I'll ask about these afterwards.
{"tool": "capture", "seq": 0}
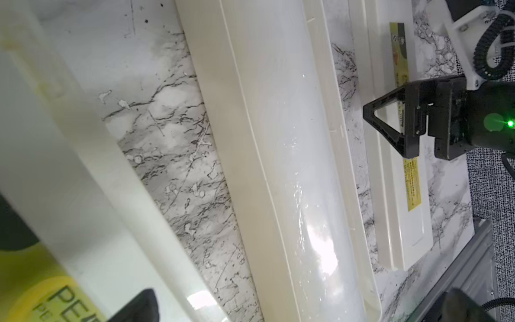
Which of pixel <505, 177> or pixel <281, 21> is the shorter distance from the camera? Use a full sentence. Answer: From the camera's viewpoint, the closer of pixel <505, 177> and pixel <281, 21> is pixel <281, 21>.
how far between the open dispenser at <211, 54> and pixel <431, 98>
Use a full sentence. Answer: Taking depth into account, the open dispenser at <211, 54> and pixel <431, 98> are 18.7 cm apart.
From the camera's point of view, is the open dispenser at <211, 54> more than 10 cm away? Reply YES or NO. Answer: YES
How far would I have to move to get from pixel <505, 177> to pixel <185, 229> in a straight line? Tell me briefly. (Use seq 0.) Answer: The distance from pixel <505, 177> to pixel <185, 229> is 60.9 cm.
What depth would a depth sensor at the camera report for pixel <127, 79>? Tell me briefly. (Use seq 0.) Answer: Judging by eye, pixel <127, 79> is 20.0 cm from the camera.
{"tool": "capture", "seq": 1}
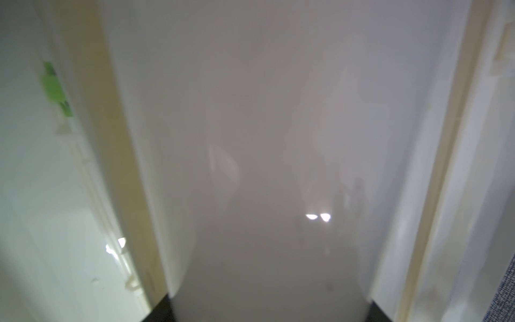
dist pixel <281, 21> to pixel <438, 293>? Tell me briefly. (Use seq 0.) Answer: The straight-line distance between pixel <281, 21> and pixel <438, 293> is 47.8 cm.
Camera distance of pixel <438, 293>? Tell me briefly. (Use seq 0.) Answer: The distance between the lens and pixel <438, 293> is 44.6 cm.
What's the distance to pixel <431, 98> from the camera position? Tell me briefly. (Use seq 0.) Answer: The z-distance from the camera to pixel <431, 98> is 23.3 cm.
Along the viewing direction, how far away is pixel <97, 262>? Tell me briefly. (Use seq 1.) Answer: The depth of pixel <97, 262> is 11.0 cm.
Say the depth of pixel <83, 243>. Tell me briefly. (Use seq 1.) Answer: The camera is separated from pixel <83, 243> by 10.5 cm.
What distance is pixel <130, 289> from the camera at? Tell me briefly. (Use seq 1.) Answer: Pixel <130, 289> appears at a camera distance of 12.3 cm.
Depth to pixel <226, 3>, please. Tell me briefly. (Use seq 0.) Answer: The range from the camera to pixel <226, 3> is 16.6 cm.
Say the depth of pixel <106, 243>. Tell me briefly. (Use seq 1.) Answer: Judging by eye, pixel <106, 243> is 11.0 cm from the camera.
